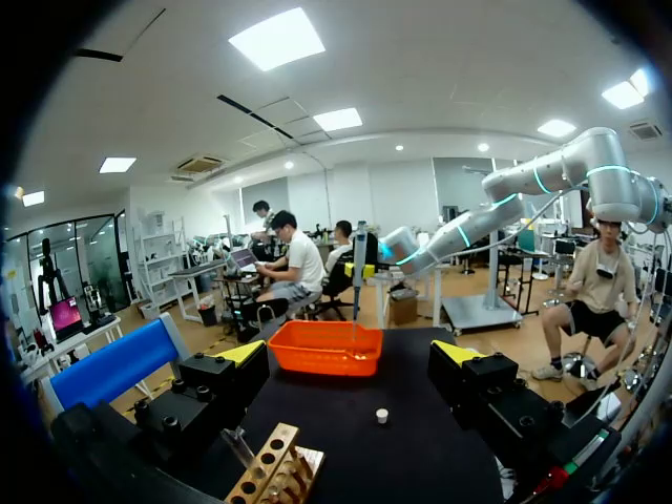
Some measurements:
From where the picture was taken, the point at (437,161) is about 472 cm away.
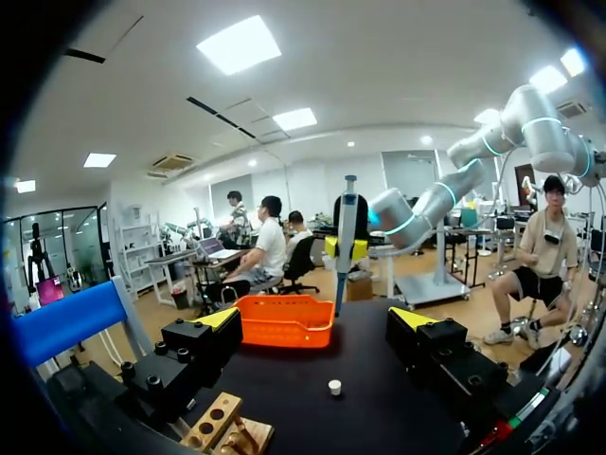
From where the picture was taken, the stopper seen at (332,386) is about 28 cm away.
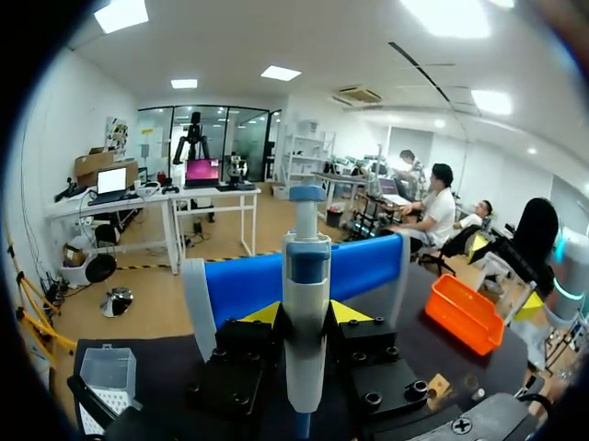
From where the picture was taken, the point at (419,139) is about 453 cm away.
